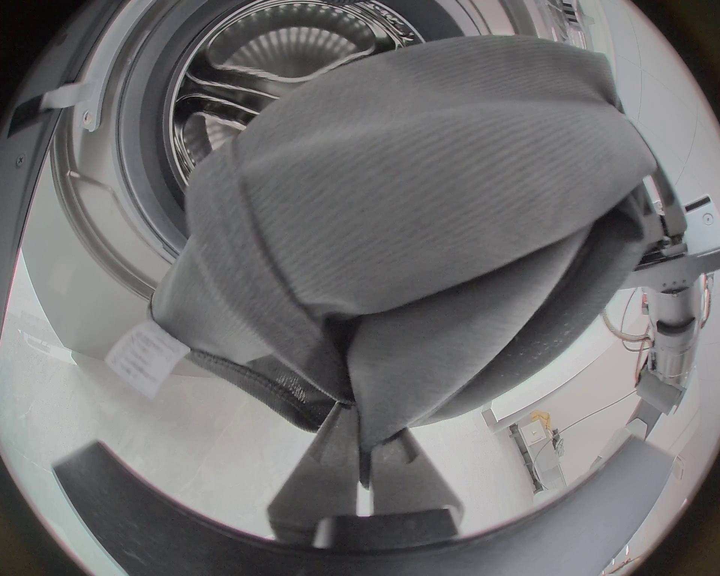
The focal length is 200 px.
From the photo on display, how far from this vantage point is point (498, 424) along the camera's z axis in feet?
3.858

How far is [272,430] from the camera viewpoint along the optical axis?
0.350 meters

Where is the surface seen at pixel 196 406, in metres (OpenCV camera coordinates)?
(-0.319, 0.231, 0.270)

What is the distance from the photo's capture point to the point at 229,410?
31.4 cm

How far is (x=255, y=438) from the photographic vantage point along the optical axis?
1.026 feet

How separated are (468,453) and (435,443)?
1.289 ft

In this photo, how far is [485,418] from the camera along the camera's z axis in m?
1.249

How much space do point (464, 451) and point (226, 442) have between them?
1147 mm

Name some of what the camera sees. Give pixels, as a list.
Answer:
- white care label (147, 355)

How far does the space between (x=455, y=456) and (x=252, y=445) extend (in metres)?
0.958

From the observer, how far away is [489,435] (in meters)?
1.118

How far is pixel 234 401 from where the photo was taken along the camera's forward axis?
335mm

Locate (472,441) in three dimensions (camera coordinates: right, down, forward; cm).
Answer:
(70.5, 96.6, 91.2)

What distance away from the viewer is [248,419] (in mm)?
331
